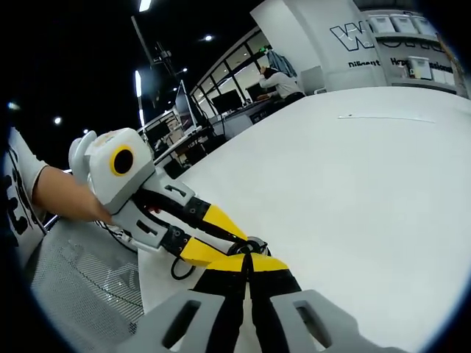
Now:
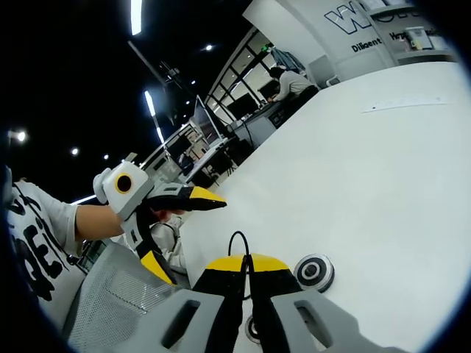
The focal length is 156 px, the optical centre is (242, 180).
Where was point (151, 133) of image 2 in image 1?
[134, 114]
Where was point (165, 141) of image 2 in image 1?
[145, 125]
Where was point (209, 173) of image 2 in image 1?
[182, 163]
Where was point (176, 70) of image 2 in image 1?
[169, 53]
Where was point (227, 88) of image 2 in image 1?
[217, 82]
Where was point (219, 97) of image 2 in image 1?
[207, 89]
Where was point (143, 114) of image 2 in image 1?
[130, 94]
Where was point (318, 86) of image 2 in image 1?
[305, 93]
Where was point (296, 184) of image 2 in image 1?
[256, 174]
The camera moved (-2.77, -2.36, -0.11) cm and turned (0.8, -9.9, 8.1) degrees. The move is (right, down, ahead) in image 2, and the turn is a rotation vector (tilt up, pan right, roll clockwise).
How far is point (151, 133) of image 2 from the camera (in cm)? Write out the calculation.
Match in image 1: (134, 114)
Lens distortion: too large to triangulate
Depth by eye ≈ 393.1 cm
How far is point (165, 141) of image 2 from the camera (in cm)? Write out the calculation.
Match in image 1: (145, 125)
Lens distortion: too large to triangulate
Depth by eye ≈ 473.1 cm
